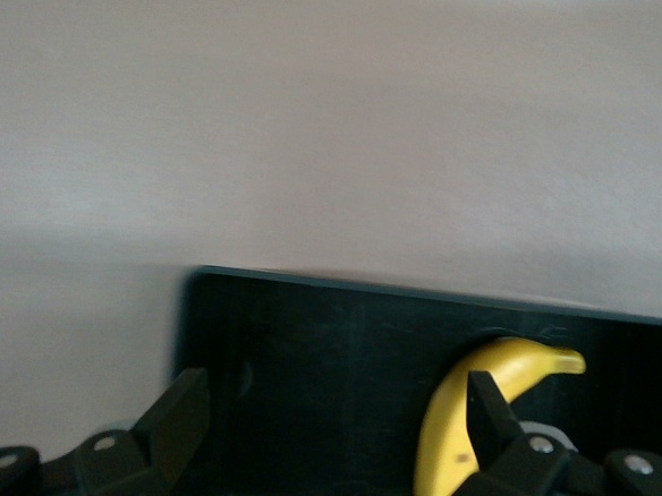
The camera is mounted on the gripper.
What's the horizontal offset of the banana from the tool tip in this view?
right by 11.3 cm
Would a 6 cm advance of the TCP along its approach vector fall short of the banana?
yes
